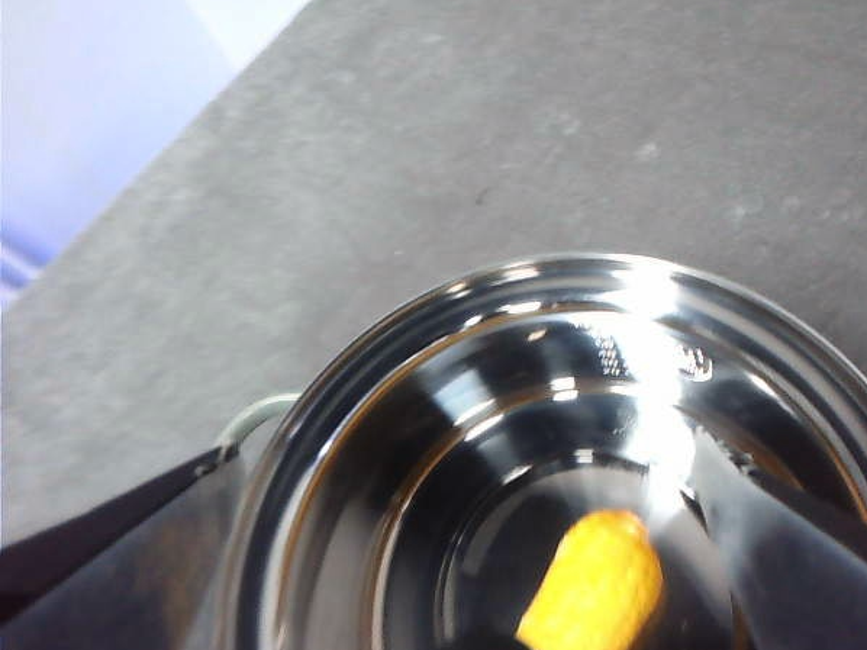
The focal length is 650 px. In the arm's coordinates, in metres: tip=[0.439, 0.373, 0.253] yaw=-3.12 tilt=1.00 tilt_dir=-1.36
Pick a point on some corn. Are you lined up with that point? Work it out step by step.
Corn: at (592, 597)
Going straight down, the gripper lands at: (569, 606)
Gap right in the image: about 0.009 m
Gap up in the image: about 0.003 m
Image right, in the arm's axes = (cos(yaw), sin(yaw)) = (cos(-3.12), sin(-3.12)) = (-1.000, -0.022)
Image up, in the arm's axes = (-sin(yaw), cos(yaw)) = (0.022, -1.000)
Move = gap right * image right + gap up * image up = 0.009 * (-1.000, -0.022) + 0.003 * (0.022, -1.000) = (-0.009, -0.003) m
New position = tip + move = (0.439, 0.373) + (-0.009, -0.003) = (0.430, 0.370) m
Distance to move = sqrt((-0.009)^2 + (-0.003)^2) = 0.009 m
Lined up (within 0.02 m)? 0.009 < 0.02, so yes
